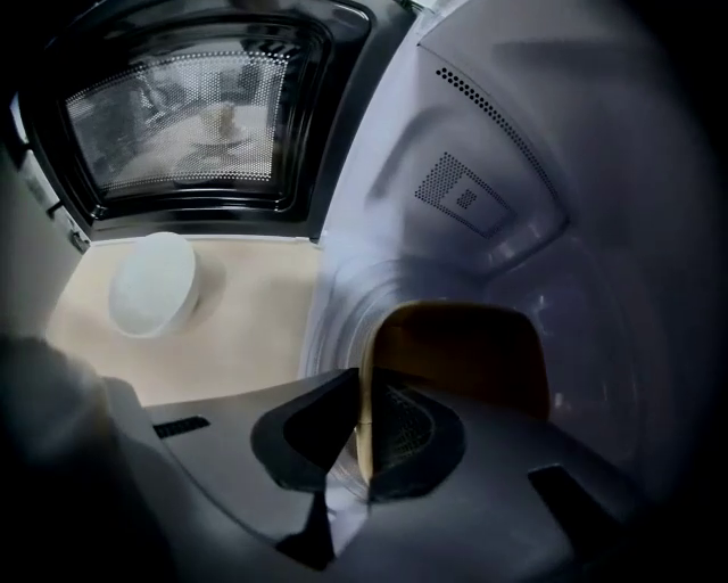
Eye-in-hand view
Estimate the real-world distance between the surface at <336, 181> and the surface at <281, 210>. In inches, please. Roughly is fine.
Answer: roughly 3 inches
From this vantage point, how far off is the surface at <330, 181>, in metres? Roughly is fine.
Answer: roughly 0.17 metres
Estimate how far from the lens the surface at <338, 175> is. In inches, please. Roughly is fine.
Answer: roughly 6 inches
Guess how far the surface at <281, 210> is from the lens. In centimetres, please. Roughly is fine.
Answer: roughly 19 centimetres
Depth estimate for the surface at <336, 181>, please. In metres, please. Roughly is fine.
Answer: roughly 0.17 metres
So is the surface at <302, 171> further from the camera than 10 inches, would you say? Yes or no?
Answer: no
